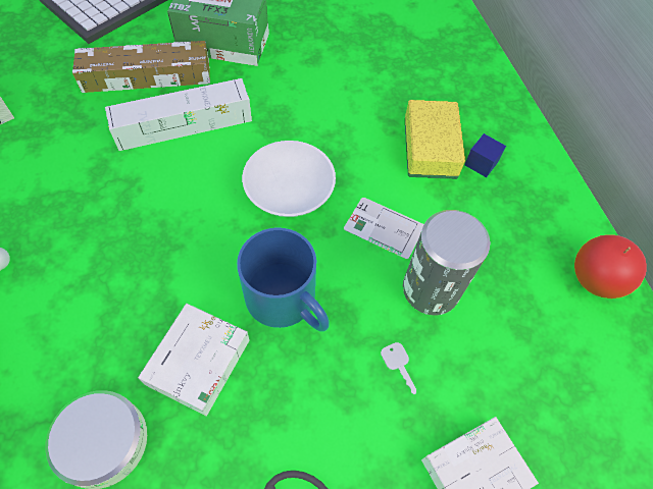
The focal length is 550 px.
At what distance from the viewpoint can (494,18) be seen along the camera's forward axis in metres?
1.10

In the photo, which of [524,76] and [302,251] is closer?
[302,251]

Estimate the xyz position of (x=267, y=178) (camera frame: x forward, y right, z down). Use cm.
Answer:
(69.0, -7.4, -8.3)

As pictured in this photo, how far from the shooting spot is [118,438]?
0.51m

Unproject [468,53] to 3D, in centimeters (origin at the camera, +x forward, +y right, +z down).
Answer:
(82.3, 21.3, -28.6)

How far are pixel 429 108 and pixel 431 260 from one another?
0.28 meters

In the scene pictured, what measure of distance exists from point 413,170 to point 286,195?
0.536ft

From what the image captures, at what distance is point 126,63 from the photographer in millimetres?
735

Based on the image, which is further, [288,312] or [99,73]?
[99,73]

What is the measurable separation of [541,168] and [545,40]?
1.199ft

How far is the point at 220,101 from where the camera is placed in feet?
2.30

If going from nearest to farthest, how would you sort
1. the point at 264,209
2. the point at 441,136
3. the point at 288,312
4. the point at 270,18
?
the point at 288,312
the point at 264,209
the point at 441,136
the point at 270,18

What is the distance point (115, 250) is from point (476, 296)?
420 millimetres

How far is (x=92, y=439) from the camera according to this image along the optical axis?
50.4cm

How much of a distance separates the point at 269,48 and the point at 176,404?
525mm

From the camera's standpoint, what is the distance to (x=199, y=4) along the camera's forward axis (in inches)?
29.34

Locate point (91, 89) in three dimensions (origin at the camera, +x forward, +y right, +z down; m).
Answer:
(0.752, -0.322, -0.213)

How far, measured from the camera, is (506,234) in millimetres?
669

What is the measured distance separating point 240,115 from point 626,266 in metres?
0.49

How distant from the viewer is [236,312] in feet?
1.99

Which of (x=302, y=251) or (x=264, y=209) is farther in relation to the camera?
(x=264, y=209)

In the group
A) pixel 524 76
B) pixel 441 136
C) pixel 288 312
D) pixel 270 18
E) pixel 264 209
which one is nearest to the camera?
pixel 288 312

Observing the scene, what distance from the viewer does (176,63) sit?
2.421 feet
